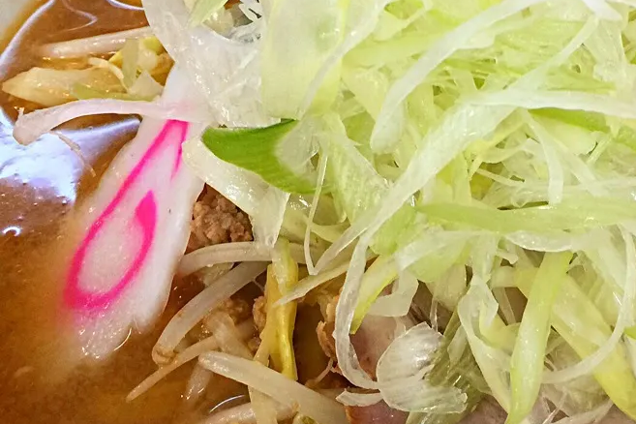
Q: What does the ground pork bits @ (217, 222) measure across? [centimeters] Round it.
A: about 1 centimeter
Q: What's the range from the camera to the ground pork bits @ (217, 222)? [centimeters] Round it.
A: about 23 centimeters
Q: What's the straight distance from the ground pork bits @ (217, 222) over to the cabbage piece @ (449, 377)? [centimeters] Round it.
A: about 5 centimeters
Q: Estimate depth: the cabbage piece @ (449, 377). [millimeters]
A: about 210 millimeters
